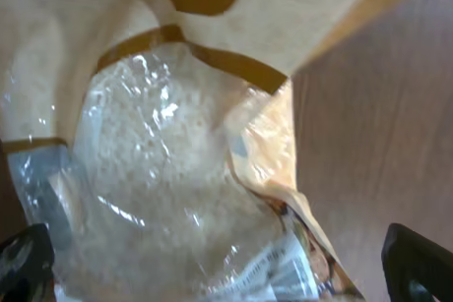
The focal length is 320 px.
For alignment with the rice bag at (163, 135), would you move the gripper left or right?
left
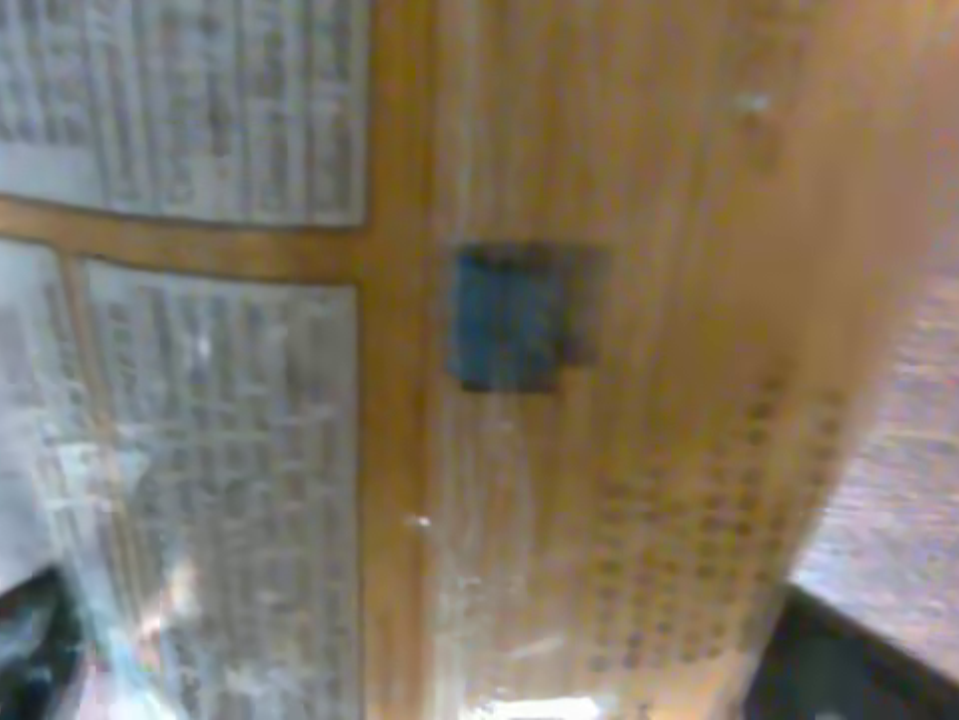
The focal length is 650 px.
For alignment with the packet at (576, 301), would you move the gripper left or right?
right
